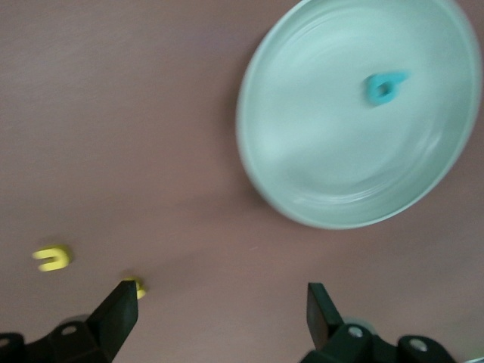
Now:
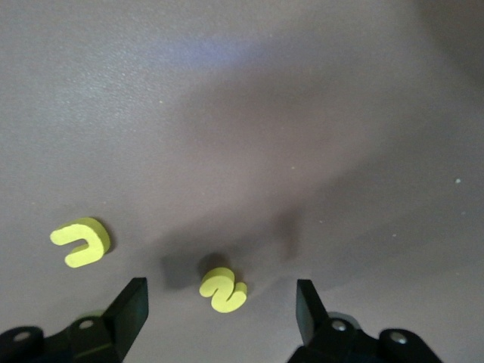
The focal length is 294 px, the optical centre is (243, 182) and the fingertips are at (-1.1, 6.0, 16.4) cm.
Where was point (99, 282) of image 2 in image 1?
[58, 280]
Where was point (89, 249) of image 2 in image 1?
[56, 262]
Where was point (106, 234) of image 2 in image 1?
[69, 253]
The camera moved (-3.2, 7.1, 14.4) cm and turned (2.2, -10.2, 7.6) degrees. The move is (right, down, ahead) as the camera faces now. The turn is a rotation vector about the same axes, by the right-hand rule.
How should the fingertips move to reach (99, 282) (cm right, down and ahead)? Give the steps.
In image 1: (58, 280)
Lens distortion: small
With the camera's turn undone = (58, 280) rotated by (-2.2, 10.2, -7.6) degrees = (136, 303)
Shift in x = 136 - 99 = 37 px
Pixels from centre = 136 - 243 = -107 px
Depth = (focal length · move right - pixels from centre · move ahead) / shift = (294 · (-3.2) - (-107) · 14.4) / 37 = (-940.8 - (-1540.8)) / 37 = 600 / 37 = 16.2 cm
Right of the camera ≈ -8.1 cm
Down from the camera ≈ 5.6 cm
Offset = (right, down, depth) - fingertips = (-8.1, 5.6, 16.2) - (-1.1, 6.0, 16.4) = (-7.0, -0.4, -0.2) cm
Is that point where the fingertips would close? no
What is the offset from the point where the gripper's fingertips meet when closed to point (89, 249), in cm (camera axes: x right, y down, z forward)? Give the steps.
In image 1: (56, 262)
Lens distortion: small
With the camera's turn undone = (56, 262) rotated by (-2.2, 10.2, -7.6) degrees = (132, 286)
Shift in x = 132 - 89 = 43 px
Pixels from centre = 132 - 243 = -111 px
Depth = (focal length · move right - pixels from centre · move ahead) / shift = (294 · (-3.2) - (-111) · 14.4) / 43 = (-940.8 - (-1598.4)) / 43 = 657.6 / 43 = 15.3 cm
Right of the camera = (x - centre x) · depth / focal length = (89 - 243) · 15.3 / 294 = -8.0 cm
Down from the camera = (y - centre y) · depth / focal length = (249 - 182) · 15.3 / 294 = 3.5 cm
Offset = (right, down, depth) - fingertips = (-8.0, 3.5, 15.3) - (-1.1, 6.0, 16.4) = (-6.9, -2.5, -1.1) cm
Is that point where the fingertips would close? no
